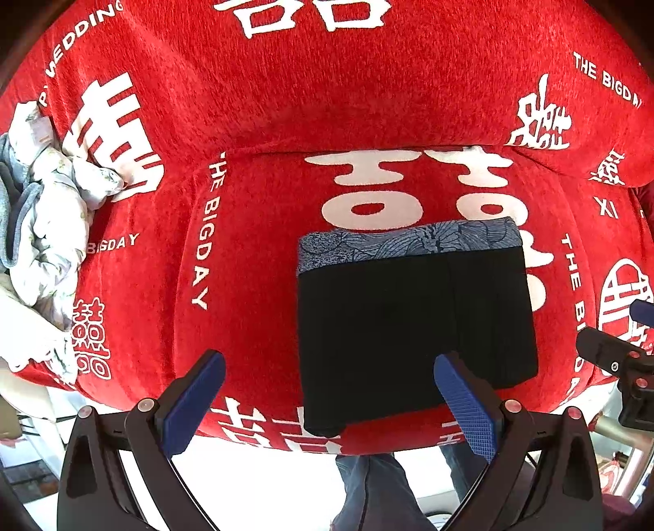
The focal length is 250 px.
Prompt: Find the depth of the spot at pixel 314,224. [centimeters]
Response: about 34.4 cm

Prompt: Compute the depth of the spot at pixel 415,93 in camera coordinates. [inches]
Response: about 10.4 in

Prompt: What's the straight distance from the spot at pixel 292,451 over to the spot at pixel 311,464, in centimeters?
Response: about 57.9 cm

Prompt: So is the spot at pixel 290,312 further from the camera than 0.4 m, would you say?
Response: no

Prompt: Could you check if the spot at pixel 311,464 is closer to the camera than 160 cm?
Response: yes

